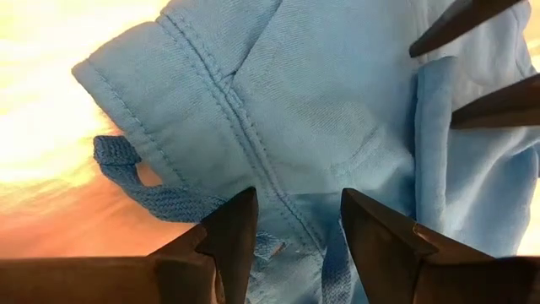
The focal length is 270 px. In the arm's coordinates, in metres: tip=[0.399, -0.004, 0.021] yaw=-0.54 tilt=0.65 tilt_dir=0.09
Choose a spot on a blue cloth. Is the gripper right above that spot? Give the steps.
Blue cloth: at (267, 94)
Where the gripper would land: (294, 201)
Gap right in the picture ≈ -0.013 m
Gap up in the picture ≈ 0.043 m
Picture right, in the arm's axes = (cos(yaw), sin(yaw)) = (cos(-0.54), sin(-0.54)) = (0.858, -0.514)
Picture up, in the arm's axes = (-sin(yaw), cos(yaw)) = (0.514, 0.858)
Move = gap right × picture right + gap up × picture up = -0.013 × (0.858, -0.514) + 0.043 × (0.514, 0.858) = (0.011, 0.044) m
Target = tip + move = (0.399, -0.004) + (0.011, 0.044) = (0.410, 0.040) m
Distance to move = √(0.011² + 0.044²) = 0.045 m
Lined up (within 0.02 m)? 0.045 ≥ 0.02, so no
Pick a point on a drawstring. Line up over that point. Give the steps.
Drawstring: at (177, 203)
Where the gripper would land: (294, 201)
Gap right in the picture ≈ -0.045 m
Gap up in the picture ≈ 0.003 m
Picture right, in the arm's axes = (cos(yaw), sin(yaw)) = (cos(-0.54), sin(-0.54)) = (0.858, -0.514)
Picture up, in the arm's axes = (-sin(yaw), cos(yaw)) = (0.514, 0.858)
Move = gap right × picture right + gap up × picture up = -0.045 × (0.858, -0.514) + 0.003 × (0.514, 0.858) = (-0.037, 0.026) m
Target = tip + move = (0.399, -0.004) + (-0.037, 0.026) = (0.362, 0.022) m
Distance to move = √((-0.037)² + 0.026²) = 0.045 m
Already lined up (within 0.02 m)? 0.045 ≥ 0.02, so no
